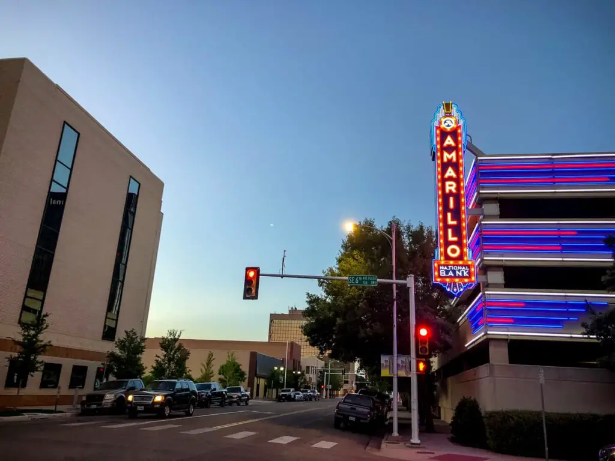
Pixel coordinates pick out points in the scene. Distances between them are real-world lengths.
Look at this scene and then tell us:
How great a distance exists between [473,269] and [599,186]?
6.40 meters

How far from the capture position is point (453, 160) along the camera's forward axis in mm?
22422

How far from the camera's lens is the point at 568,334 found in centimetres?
1877

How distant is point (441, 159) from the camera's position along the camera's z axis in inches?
890

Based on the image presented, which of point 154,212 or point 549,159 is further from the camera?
point 154,212

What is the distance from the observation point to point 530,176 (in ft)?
69.5

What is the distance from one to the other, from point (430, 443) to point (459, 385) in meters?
8.13

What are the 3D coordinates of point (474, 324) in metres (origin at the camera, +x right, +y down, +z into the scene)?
(7.50, 4.23, 21.89)

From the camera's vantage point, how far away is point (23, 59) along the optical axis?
27.8 meters

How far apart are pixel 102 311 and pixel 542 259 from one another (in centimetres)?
2924

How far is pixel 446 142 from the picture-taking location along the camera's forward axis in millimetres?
22875

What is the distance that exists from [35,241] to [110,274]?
8.36 metres

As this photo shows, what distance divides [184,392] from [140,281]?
1768cm

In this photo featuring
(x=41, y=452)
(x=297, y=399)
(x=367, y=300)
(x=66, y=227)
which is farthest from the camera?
(x=297, y=399)

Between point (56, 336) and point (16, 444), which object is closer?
point (16, 444)

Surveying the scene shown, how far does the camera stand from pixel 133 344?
34656mm

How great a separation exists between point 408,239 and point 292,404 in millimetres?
30640

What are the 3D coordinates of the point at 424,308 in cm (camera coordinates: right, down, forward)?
(601, 403, 2505)

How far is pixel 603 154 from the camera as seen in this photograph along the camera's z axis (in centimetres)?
2078

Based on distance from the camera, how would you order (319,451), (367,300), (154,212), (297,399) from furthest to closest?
(297,399)
(154,212)
(367,300)
(319,451)

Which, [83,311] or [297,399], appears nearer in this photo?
[83,311]

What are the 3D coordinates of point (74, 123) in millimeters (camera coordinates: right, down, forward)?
(-15529, -7113, 32469)

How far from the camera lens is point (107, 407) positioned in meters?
24.1
